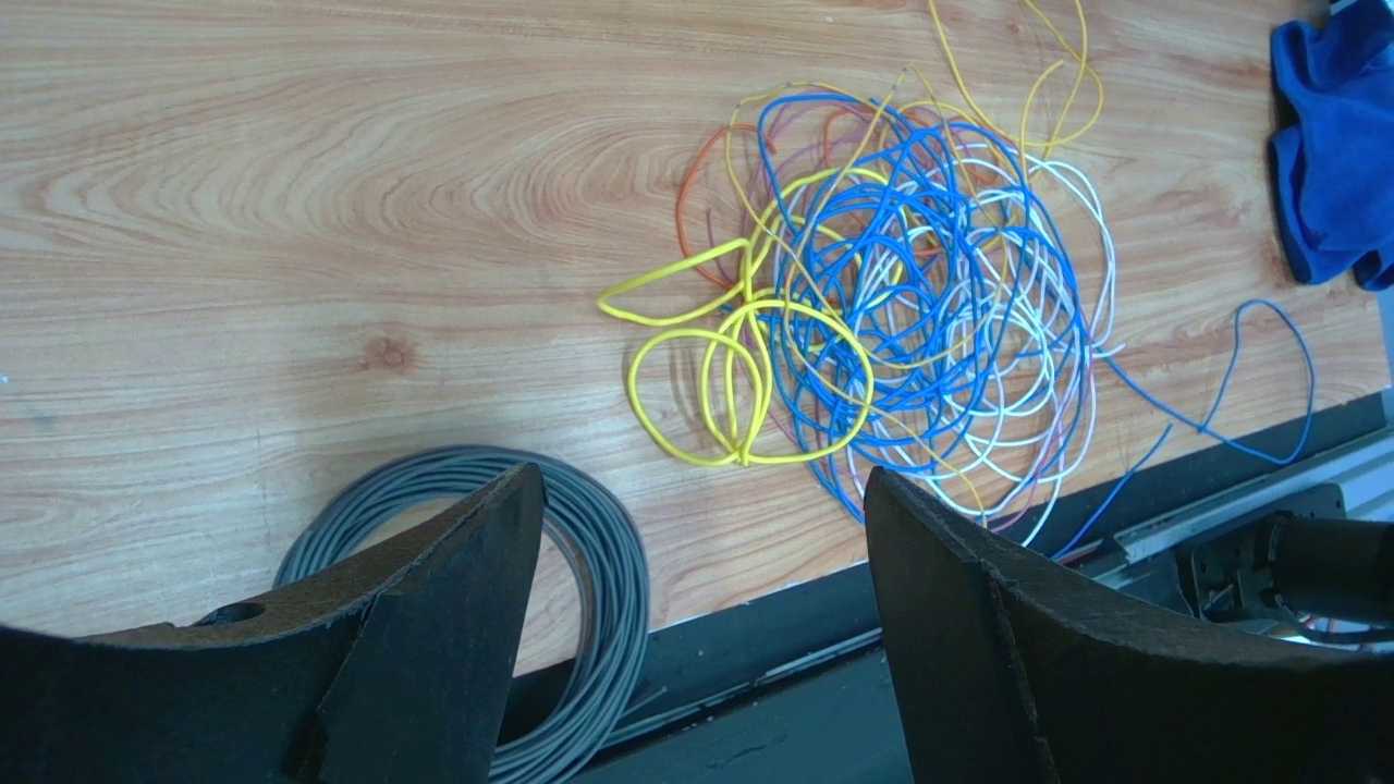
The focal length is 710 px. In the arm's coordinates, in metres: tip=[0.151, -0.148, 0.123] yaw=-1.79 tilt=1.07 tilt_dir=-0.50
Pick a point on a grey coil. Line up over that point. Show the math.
Grey coil: at (588, 524)
Going straight down, the gripper lands at: (560, 486)
Offset right in the picture ≈ 0.011 m
Offset up in the picture ≈ -0.013 m
Picture right, in the arm's axes = (cos(yaw), sin(yaw)) = (cos(-1.79), sin(-1.79)) = (-0.217, -0.976)
Picture up, in the arm's axes = (-sin(yaw), cos(yaw)) = (0.976, -0.217)
Move = offset right * picture right + offset up * picture up = 0.011 * (-0.217, -0.976) + (-0.013) * (0.976, -0.217) = (-0.015, -0.008) m
Target = tip + move = (0.151, -0.148) + (-0.015, -0.008) = (0.136, -0.156) m
Distance to move = sqrt((-0.015)^2 + (-0.008)^2) = 0.017 m
Lined up already (within 0.02 m)? 0.017 < 0.02, so yes
